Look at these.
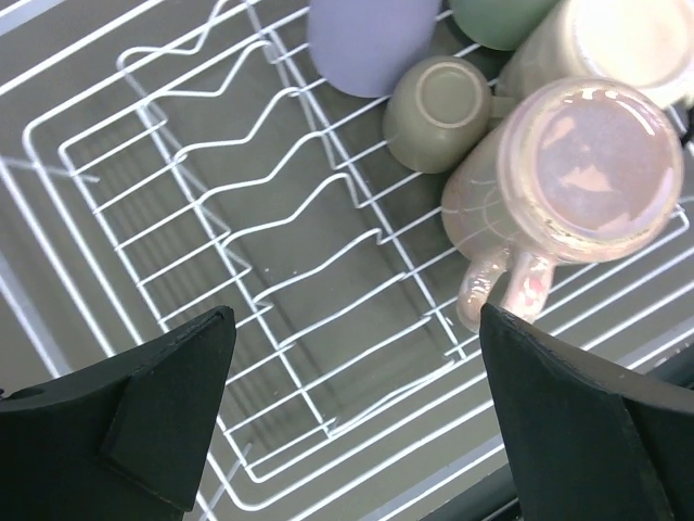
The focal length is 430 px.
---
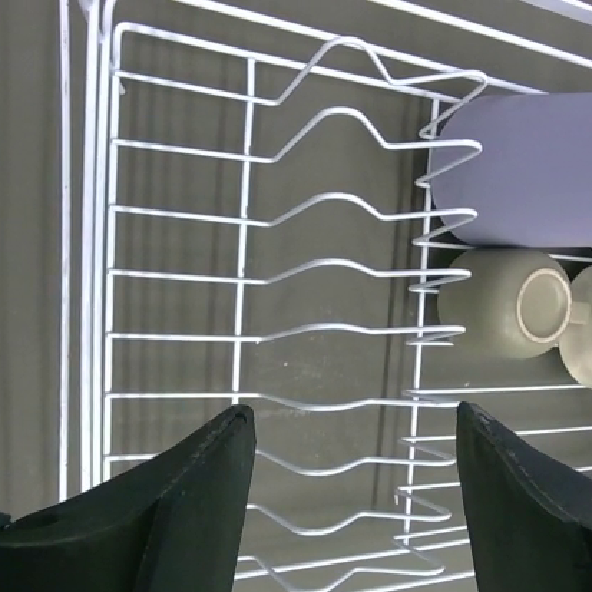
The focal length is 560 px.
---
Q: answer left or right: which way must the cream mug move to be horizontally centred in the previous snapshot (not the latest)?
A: left
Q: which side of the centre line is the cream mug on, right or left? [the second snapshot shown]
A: right
